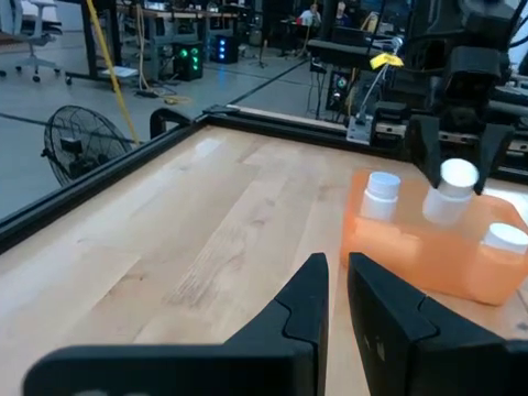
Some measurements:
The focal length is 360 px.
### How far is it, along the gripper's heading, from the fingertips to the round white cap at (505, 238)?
7.7in

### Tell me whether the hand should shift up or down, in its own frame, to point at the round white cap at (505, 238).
down

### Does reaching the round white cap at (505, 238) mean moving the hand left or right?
right

